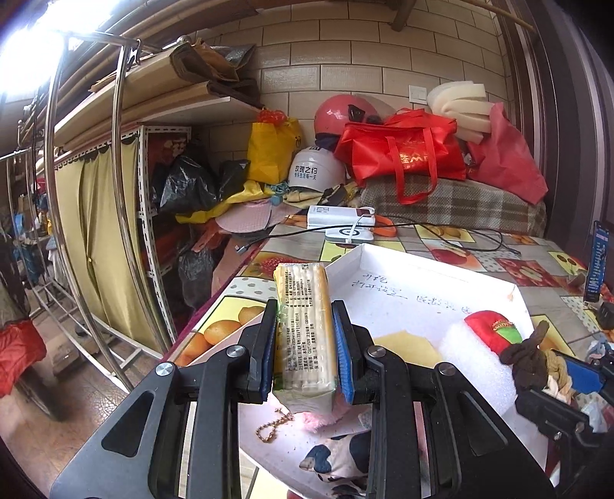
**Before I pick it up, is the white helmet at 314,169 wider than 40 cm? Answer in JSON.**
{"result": false}

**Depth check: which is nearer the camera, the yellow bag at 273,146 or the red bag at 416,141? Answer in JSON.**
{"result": "red bag"}

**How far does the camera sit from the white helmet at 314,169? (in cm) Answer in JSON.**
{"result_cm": 76.7}

